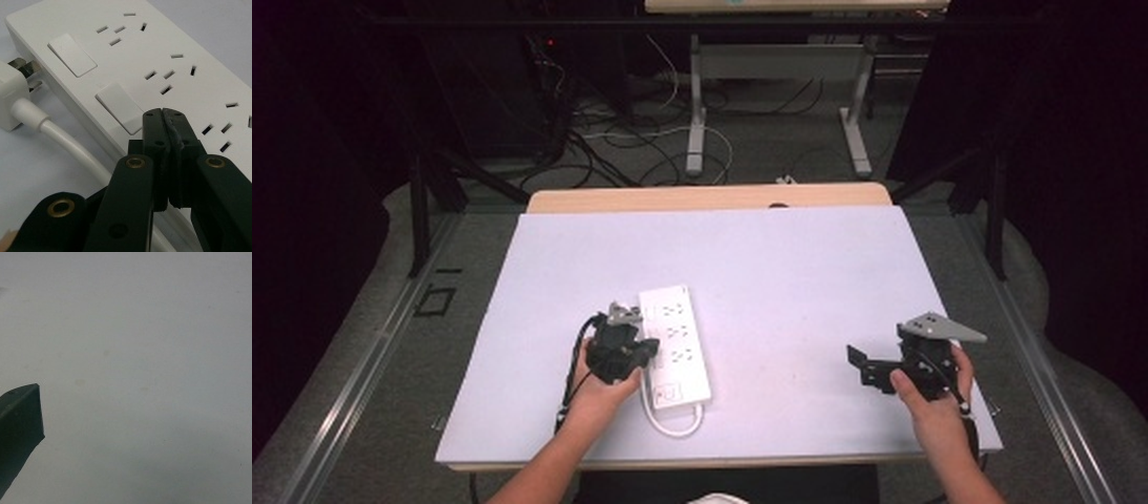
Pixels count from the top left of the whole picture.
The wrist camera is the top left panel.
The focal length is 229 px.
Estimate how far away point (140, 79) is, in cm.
12.7
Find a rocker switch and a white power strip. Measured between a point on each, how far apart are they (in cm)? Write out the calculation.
Rocker switch: pixel (120, 106), depth ≈ 11.7 cm
White power strip: pixel (238, 89), depth ≈ 13.2 cm
Offset in the image plane ≈ 6.8 cm
Depth offset = 13.2 - 11.7 = 1.5 cm
Straight-line distance = √(offset in the image plane² + depth offset²) = √(6.8² + 1.5²) = 7.0 cm
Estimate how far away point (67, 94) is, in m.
0.121
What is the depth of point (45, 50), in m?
0.127
